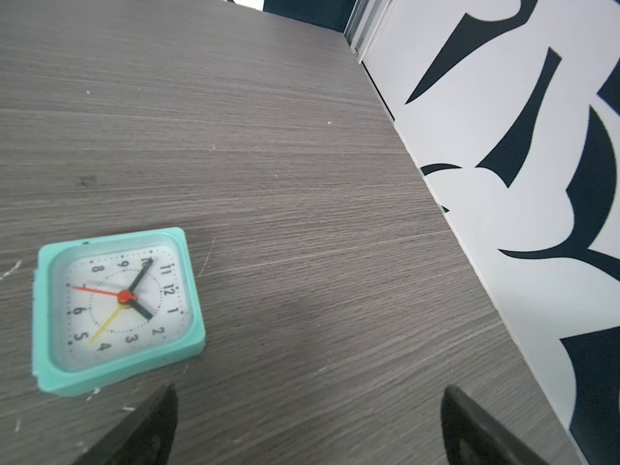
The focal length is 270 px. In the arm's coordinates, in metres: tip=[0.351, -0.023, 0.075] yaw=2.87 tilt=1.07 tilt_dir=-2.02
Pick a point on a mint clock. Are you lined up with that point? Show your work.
Mint clock: pixel (116, 309)
Going straight down, the gripper lands at: (282, 410)
Error right in the image ≈ -0.084 m
Error up in the image ≈ 0.034 m
Image right, in the arm's axes = (cos(yaw), sin(yaw)) = (cos(2.87), sin(2.87)) = (-0.963, 0.268)
Image up, in the arm's axes = (-sin(yaw), cos(yaw)) = (-0.268, -0.963)
Move = error right * image right + error up * image up = -0.084 * (-0.963, 0.268) + 0.034 * (-0.268, -0.963) = (0.072, -0.055) m
Target = tip + move = (0.351, -0.023) + (0.072, -0.055) = (0.423, -0.078) m
Distance to move = sqrt(0.072^2 + (-0.055)^2) = 0.091 m
Lined up (within 0.02 m)? 0.091 >= 0.02, so no
